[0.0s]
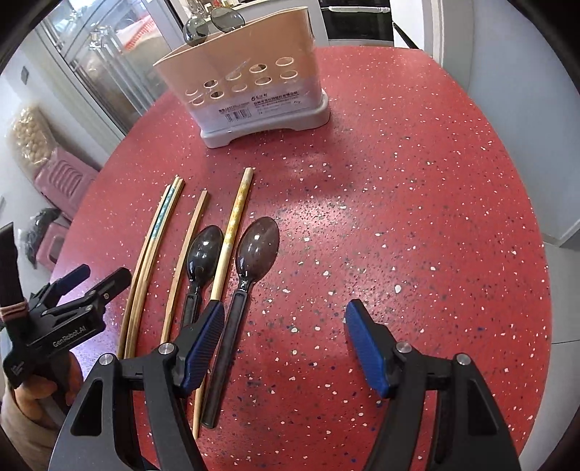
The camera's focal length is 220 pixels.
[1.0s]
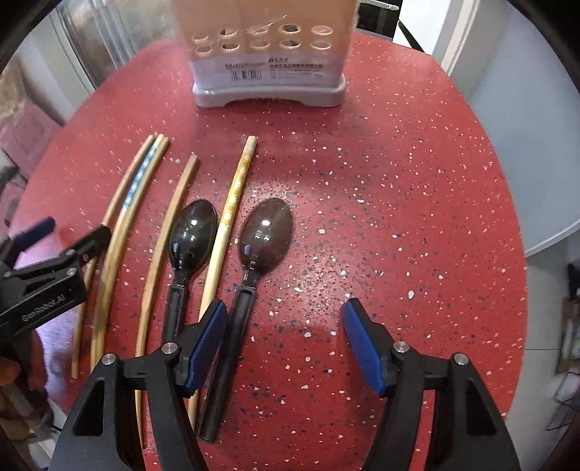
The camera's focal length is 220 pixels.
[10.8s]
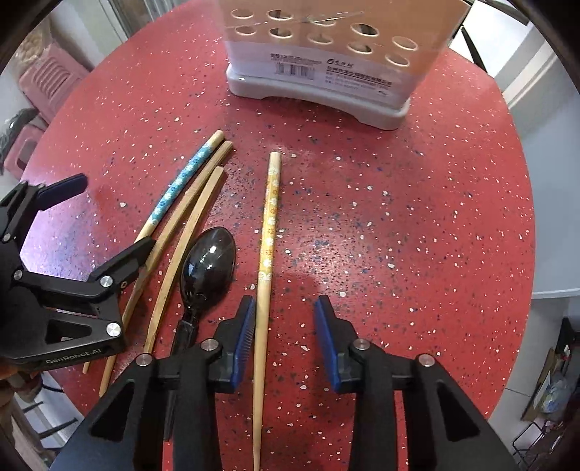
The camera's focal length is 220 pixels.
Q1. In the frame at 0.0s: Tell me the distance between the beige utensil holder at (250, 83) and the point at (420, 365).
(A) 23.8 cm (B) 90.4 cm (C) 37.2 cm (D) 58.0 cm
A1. (A)

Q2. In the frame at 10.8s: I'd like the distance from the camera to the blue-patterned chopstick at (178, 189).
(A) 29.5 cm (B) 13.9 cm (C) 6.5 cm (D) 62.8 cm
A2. (B)

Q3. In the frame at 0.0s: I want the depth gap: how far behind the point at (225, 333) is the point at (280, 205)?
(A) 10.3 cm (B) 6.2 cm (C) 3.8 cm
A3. (C)

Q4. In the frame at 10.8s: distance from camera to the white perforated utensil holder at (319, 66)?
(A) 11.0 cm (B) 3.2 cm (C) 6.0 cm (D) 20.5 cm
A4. (A)

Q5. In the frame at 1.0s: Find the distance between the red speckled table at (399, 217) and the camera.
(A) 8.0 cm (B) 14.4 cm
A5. (B)

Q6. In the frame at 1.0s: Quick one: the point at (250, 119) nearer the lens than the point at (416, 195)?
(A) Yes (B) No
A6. (B)

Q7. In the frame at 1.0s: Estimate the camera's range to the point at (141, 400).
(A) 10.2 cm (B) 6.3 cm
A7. (A)

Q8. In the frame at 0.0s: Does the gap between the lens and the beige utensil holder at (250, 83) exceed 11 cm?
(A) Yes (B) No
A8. (A)

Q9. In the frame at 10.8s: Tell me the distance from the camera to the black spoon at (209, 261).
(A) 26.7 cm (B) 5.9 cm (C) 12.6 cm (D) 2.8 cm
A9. (C)

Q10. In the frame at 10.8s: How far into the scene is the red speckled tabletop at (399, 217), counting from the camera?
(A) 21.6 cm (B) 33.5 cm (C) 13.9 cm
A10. (C)

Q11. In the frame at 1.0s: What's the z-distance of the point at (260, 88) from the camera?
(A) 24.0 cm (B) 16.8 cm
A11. (B)

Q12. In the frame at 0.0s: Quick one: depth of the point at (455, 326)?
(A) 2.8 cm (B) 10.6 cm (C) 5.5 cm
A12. (B)

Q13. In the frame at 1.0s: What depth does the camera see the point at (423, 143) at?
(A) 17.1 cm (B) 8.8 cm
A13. (A)

